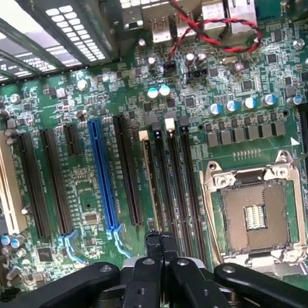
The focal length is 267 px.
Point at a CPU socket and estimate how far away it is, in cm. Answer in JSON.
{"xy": [255, 215], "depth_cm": 21.5}
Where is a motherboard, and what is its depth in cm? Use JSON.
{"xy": [90, 122], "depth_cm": 21.0}
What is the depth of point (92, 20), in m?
0.138
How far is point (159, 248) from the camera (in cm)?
13.5
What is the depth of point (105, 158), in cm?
21.5
